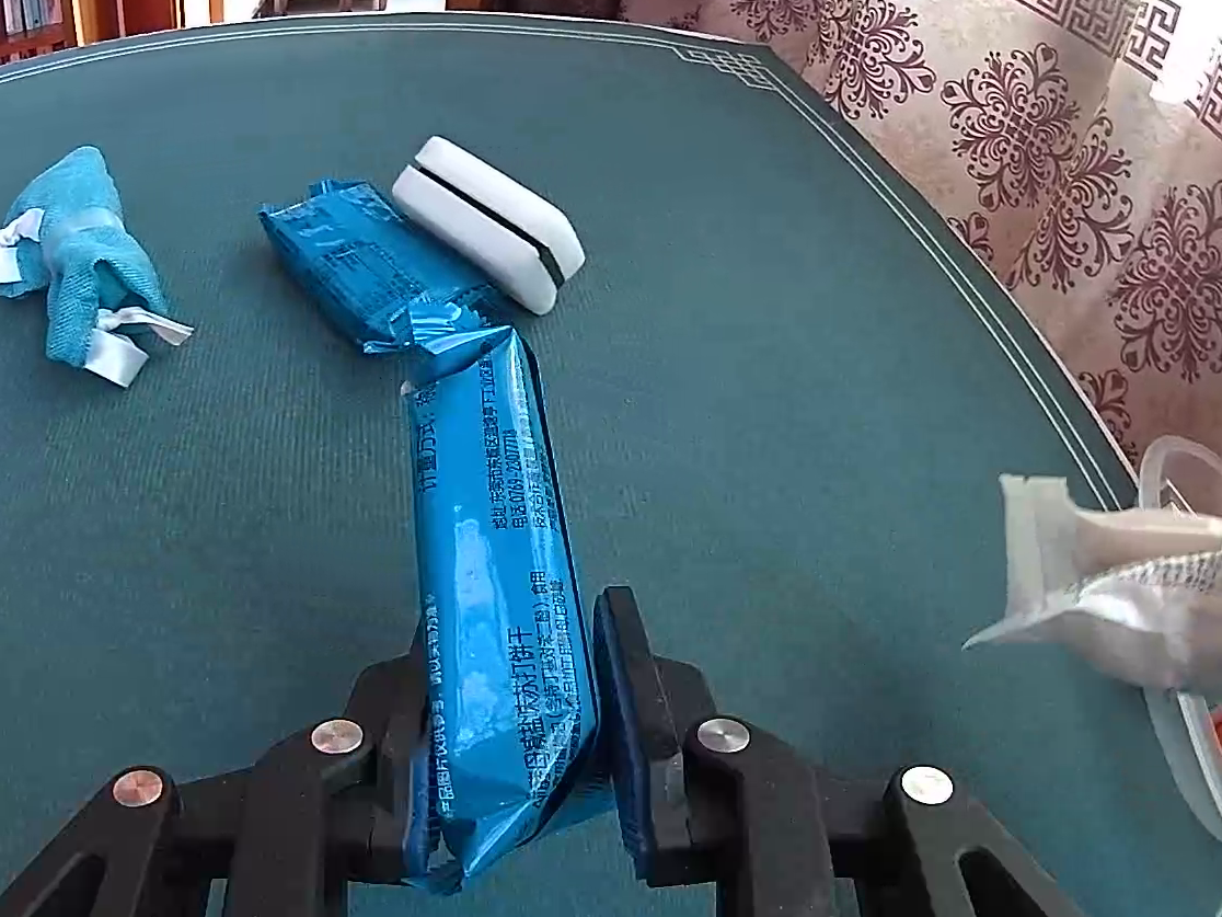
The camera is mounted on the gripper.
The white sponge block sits 206 millimeters from the camera.
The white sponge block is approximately 30 millimeters in width.
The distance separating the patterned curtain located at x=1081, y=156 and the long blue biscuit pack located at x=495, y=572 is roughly 397 millimeters.
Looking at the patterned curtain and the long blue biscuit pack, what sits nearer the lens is the long blue biscuit pack.
